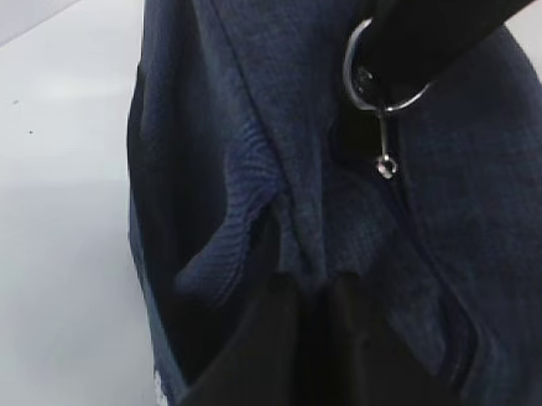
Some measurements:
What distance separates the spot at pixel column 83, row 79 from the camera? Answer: Around 45.7 cm.
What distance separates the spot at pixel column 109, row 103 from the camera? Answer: Around 44.5 cm.
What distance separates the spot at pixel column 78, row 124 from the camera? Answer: Around 42.9 cm.
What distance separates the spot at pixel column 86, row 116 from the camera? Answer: Around 43.4 cm.
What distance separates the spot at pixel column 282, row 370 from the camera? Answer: Around 8.4 cm.
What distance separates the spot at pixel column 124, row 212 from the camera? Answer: Around 38.5 cm.
